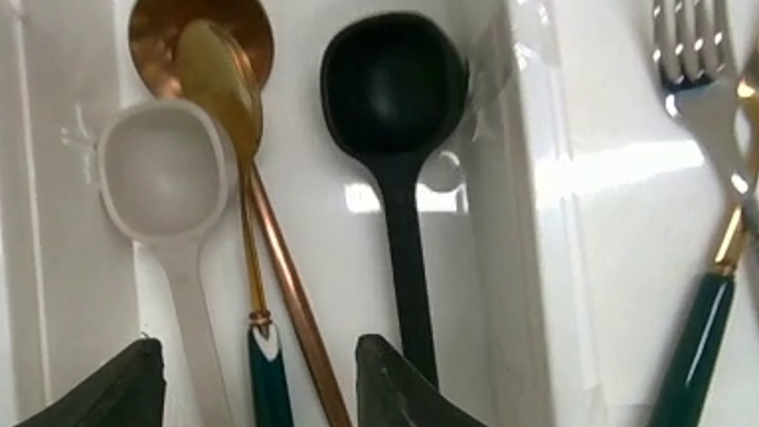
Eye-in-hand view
If a laser pointer held at the black spoon at 394,74 put its dot on the fork at 692,54, in which direction across the image was it shining, left or right?
Answer: Right.
Shove the black spoon at 394,74 away from the fork at 692,54: does it go right or left in this picture?
Answer: Left.
